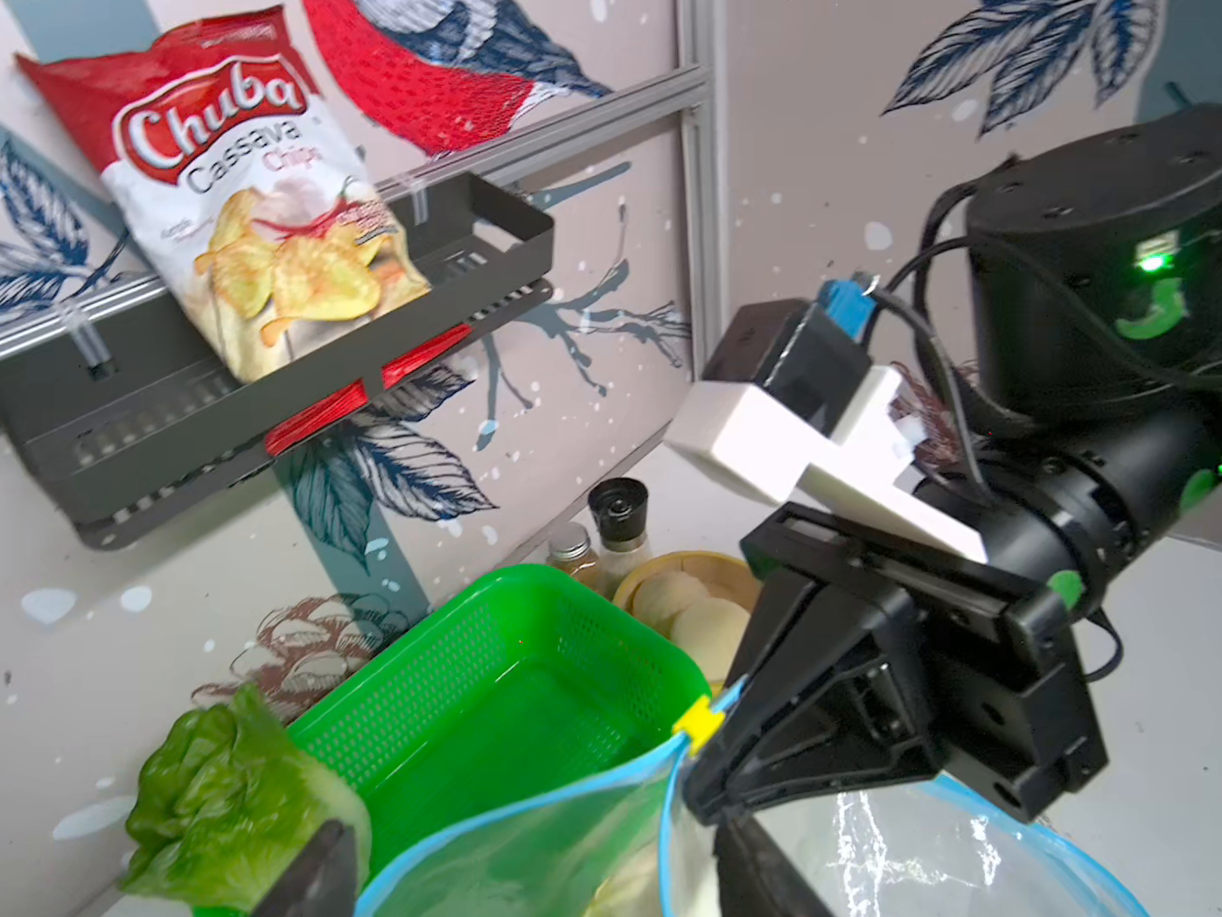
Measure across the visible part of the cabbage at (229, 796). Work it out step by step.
Actual span ≈ 16.3 cm
Opposite edges: (138, 784), (366, 814)
Span in pixels = √((366 − 138)² + (814 − 784)²) = 230 px
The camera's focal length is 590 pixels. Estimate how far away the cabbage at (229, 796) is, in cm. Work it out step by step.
Depth = focal length × actual span ÷ span in pixels = 590 × 16.3 ÷ 230 = 41.8 cm
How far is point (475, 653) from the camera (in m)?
0.596
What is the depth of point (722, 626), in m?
0.508
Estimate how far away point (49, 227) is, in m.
0.413
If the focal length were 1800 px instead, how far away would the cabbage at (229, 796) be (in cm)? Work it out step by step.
Depth = focal length × actual span ÷ span in pixels = 1800 × 16.3 ÷ 230 = 127.6 cm
